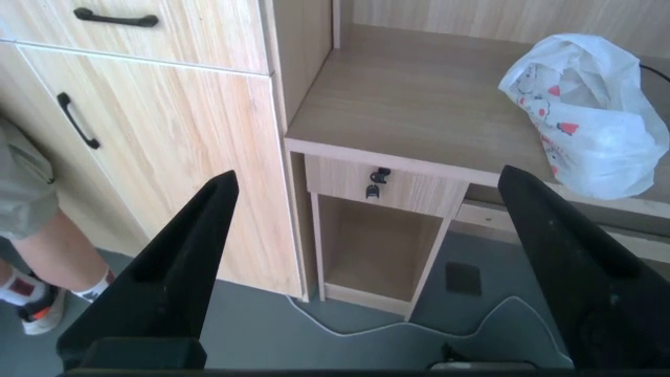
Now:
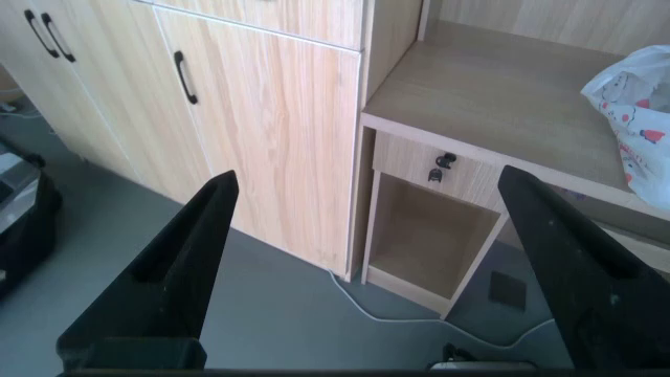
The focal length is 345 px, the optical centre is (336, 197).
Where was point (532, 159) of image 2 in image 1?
[463, 163]
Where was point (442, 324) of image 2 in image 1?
[407, 325]
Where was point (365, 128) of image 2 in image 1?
[292, 153]
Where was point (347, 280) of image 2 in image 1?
[305, 300]
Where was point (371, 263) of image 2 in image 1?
[326, 280]
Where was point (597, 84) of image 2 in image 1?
[511, 78]
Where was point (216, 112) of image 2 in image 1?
[124, 154]
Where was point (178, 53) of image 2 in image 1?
[62, 96]
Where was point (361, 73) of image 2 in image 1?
[276, 97]
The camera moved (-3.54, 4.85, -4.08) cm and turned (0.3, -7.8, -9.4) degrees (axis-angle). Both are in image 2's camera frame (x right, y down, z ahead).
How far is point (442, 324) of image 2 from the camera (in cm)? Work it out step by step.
In image 1: (407, 325)
Lens distortion: small
Without the rotation = (407, 325) rotated by (-0.3, 7.8, 9.4) degrees = (434, 346)
Parallax in y = 346 - 324 = 22 px
Pixels from centre = 346 - 197 = 149 px
Depth = (focal length × move down - pixels from centre × move ahead) / parallax = (345 × 4.85 - 149 × (-4.08)) / 22 = (1673.25 - (-607.92)) / 22 = 2281.17 / 22 = 103.7 cm
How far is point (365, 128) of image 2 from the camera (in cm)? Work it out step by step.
In image 1: (292, 153)
Lens distortion: small
Without the rotation = (292, 153) rotated by (-0.3, 7.8, 9.4) degrees = (347, 152)
Parallax in y = 152 - 128 = 24 px
Pixels from centre = 152 - 197 = -45 px
Depth = (focal length × move down - pixels from centre × move ahead) / parallax = (345 × 4.85 - (-45) × (-4.08)) / 24 = (1673.25 - 183.6) / 24 = 1489.65 / 24 = 62.1 cm
